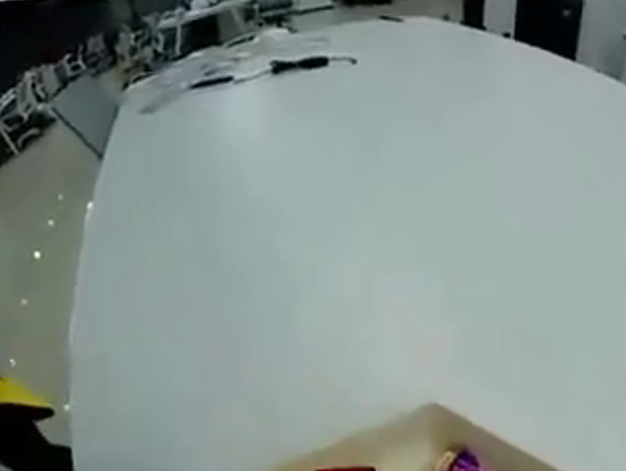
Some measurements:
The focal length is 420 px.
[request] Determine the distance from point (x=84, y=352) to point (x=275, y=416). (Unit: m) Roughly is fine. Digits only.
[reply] 0.22
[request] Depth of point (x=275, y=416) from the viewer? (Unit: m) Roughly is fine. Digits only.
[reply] 0.28
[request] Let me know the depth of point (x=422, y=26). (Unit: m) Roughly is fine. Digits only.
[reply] 1.36
